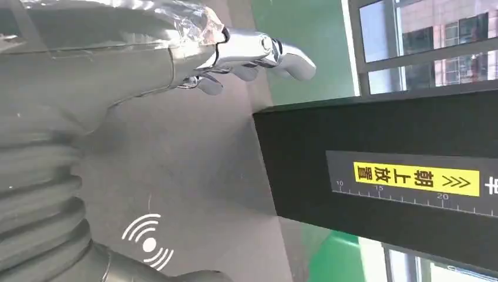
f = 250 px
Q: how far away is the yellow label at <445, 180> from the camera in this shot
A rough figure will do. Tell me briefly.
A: From where the picture was taken, the yellow label at <445, 180> is about 18cm away.
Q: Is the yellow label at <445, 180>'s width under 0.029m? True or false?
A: True.
